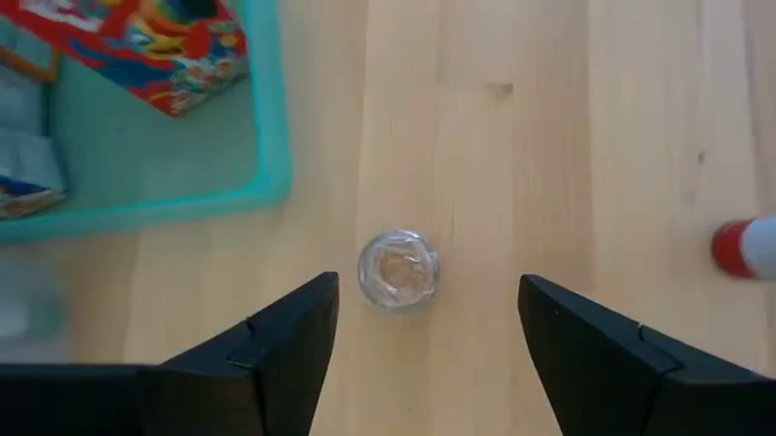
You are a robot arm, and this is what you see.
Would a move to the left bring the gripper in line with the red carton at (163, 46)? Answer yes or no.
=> yes
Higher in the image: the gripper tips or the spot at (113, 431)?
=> the gripper tips
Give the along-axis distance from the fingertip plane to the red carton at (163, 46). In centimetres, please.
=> 12.4 cm
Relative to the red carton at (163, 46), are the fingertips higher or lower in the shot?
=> lower
